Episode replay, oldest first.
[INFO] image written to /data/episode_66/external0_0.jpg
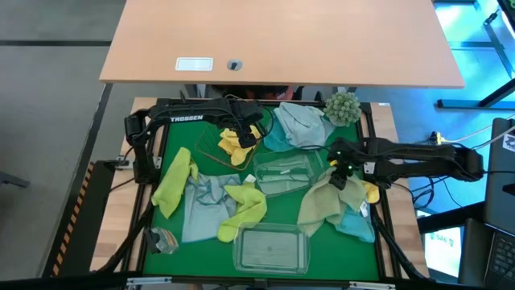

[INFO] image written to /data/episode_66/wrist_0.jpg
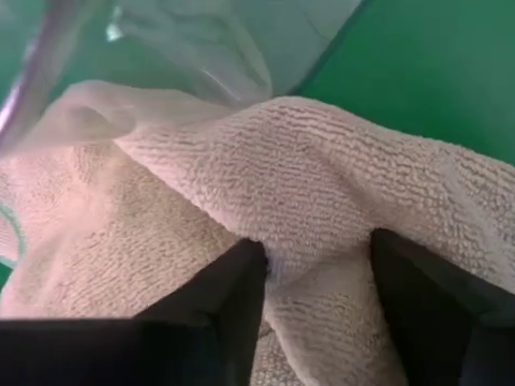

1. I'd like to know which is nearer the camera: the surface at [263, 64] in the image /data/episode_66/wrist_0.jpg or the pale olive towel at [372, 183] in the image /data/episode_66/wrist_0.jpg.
Between the pale olive towel at [372, 183] in the image /data/episode_66/wrist_0.jpg and the surface at [263, 64] in the image /data/episode_66/wrist_0.jpg, the nearer to the camera turns out to be the pale olive towel at [372, 183] in the image /data/episode_66/wrist_0.jpg.
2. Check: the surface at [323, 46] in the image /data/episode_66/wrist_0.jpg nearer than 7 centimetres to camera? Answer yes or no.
no
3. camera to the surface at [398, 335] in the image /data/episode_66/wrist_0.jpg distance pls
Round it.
The z-distance from the camera to the surface at [398, 335] in the image /data/episode_66/wrist_0.jpg is 9 centimetres.
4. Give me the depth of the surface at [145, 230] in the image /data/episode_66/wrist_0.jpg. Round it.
The surface at [145, 230] in the image /data/episode_66/wrist_0.jpg sits 13 centimetres from the camera.
